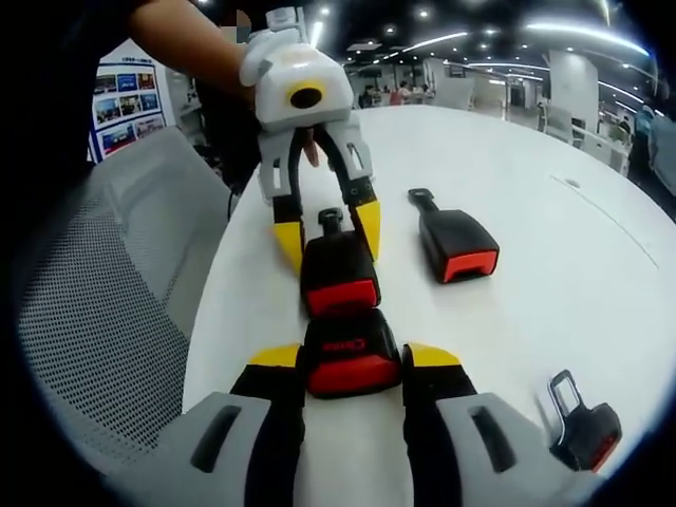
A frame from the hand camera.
the spot at pixel x=263, y=104 camera depth (centimeters): 12.6
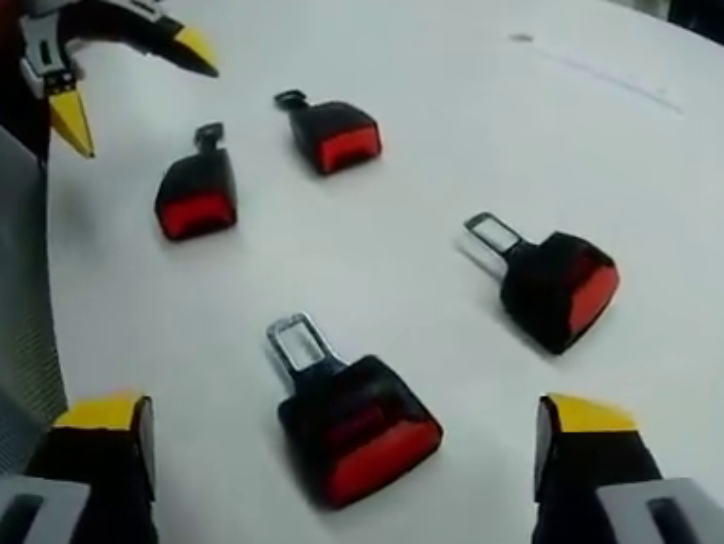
the spot at pixel x=434, y=232 camera depth (centimeters): 24.3
